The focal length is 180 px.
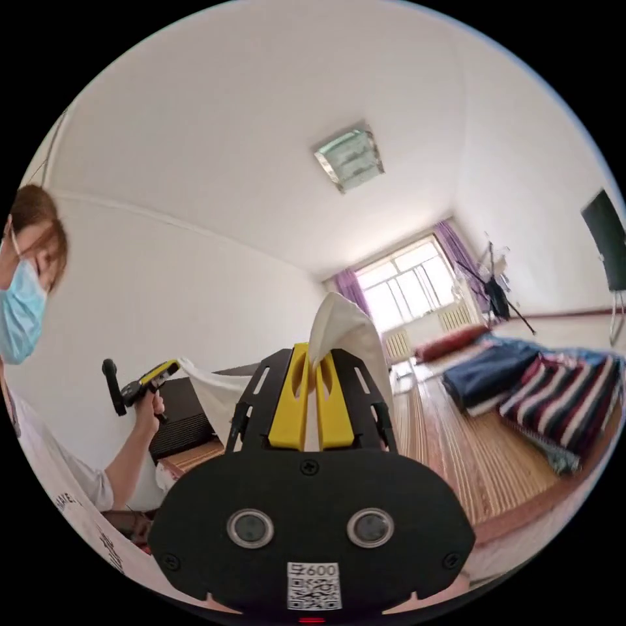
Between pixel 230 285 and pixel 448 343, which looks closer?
pixel 448 343

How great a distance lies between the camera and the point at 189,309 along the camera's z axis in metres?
1.746

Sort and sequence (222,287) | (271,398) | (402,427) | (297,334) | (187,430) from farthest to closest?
1. (297,334)
2. (222,287)
3. (187,430)
4. (402,427)
5. (271,398)

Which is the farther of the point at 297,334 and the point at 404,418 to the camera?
the point at 297,334

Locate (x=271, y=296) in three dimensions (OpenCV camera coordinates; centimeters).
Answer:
(-72.7, -41.4, 301.4)

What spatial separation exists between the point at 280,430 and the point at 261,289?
2987 mm

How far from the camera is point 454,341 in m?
1.310

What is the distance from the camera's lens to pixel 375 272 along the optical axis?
4474 millimetres

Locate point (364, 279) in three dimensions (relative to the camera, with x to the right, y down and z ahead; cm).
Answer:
(128.8, -108.7, 463.0)

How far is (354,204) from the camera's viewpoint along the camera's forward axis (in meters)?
2.740

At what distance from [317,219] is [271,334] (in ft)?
6.867

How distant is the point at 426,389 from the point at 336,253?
3.639m

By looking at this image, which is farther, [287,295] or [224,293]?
[287,295]

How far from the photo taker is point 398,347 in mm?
4189

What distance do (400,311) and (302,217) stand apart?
305.8 centimetres

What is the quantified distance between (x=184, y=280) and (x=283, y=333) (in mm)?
1613

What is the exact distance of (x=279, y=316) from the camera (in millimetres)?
2956

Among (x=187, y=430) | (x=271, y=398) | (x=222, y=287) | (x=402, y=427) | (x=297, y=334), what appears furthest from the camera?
(x=297, y=334)

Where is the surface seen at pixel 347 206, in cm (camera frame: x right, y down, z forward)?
(56.2, -194.9, 275.3)

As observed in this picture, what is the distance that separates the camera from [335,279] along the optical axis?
490.4cm

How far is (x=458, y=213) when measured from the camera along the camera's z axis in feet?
9.463

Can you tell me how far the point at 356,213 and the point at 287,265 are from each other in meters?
1.797

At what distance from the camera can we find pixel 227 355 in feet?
6.270
